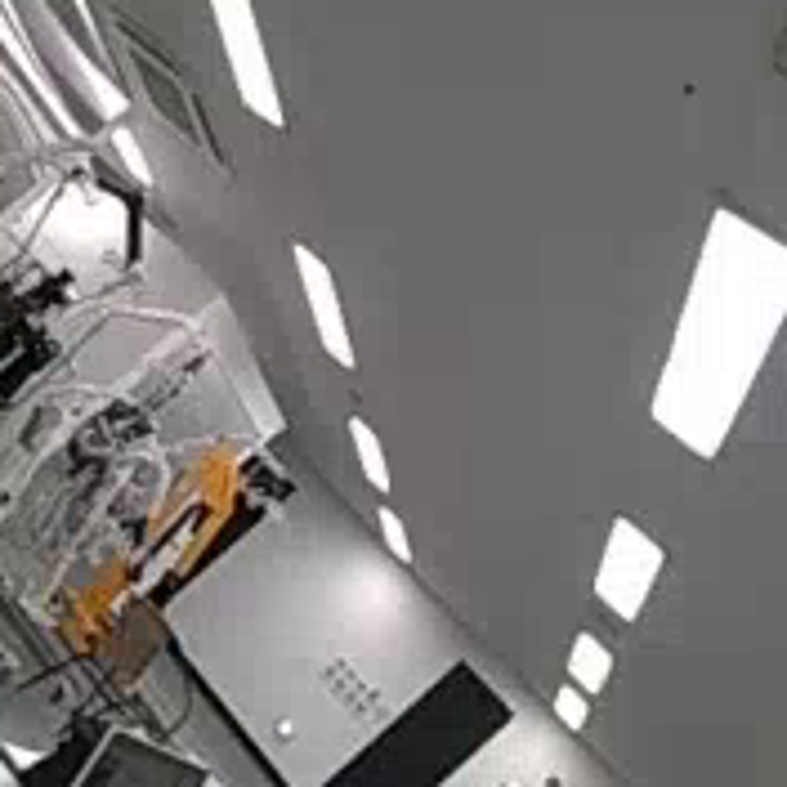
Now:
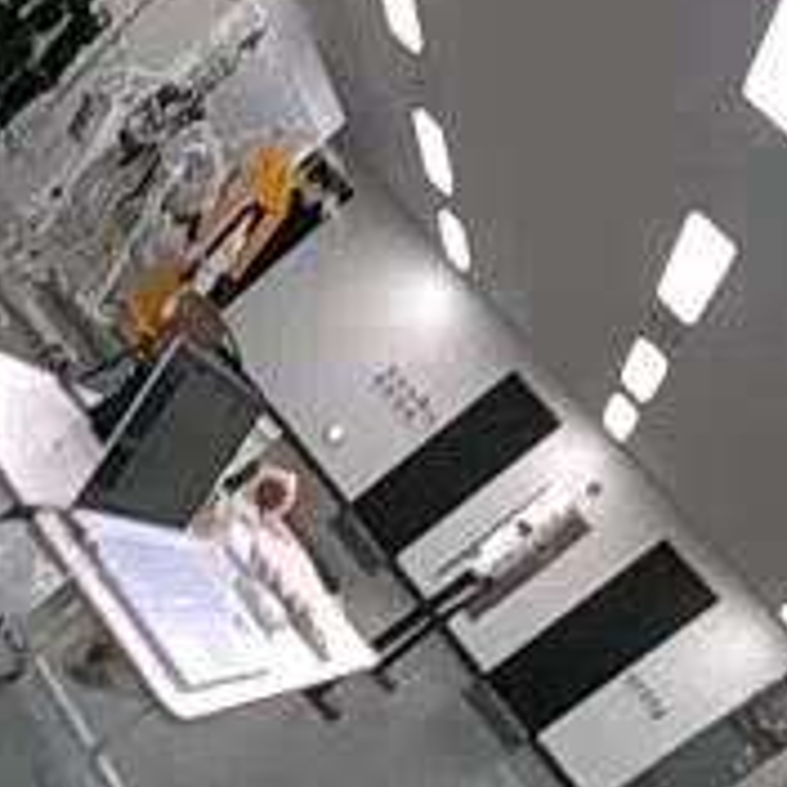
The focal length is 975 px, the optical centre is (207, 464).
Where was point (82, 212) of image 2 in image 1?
[29, 517]
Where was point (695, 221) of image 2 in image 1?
[621, 526]
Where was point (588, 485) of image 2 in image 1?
[545, 779]
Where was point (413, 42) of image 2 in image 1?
[346, 360]
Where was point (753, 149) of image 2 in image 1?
[669, 463]
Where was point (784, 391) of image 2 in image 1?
[730, 689]
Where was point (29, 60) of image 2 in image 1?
out of view
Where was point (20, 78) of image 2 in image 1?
out of view
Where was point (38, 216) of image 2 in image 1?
out of view
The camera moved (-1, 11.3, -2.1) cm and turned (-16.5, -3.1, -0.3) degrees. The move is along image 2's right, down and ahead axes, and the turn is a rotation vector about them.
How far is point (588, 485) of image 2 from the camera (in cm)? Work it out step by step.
Same point in image 1: (545, 779)
Lens distortion: small
Corrected for the turn = (545, 779) rotated by (16.5, 3.1, 0.3) degrees = (586, 493)
Disparity in y = 493 − 485 = 8 px, too small to triangulate
Depth ≈ 954.4 cm
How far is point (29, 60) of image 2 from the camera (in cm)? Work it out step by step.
Same point in image 1: out of view, so can't triangulate
Depth ≈ 323.7 cm
